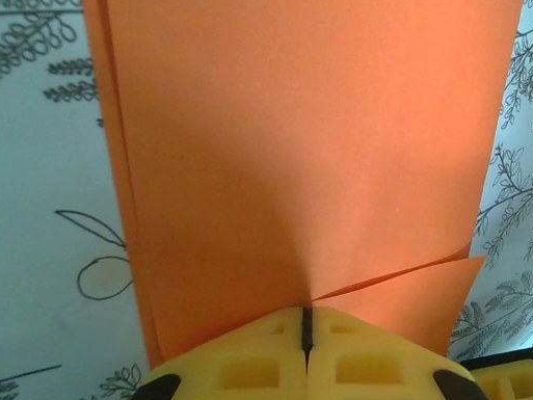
tool-frame planar end effector move to the thin bright orange paper sheet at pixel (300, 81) (inches; positive means right and down) ... -0.1, -2.2
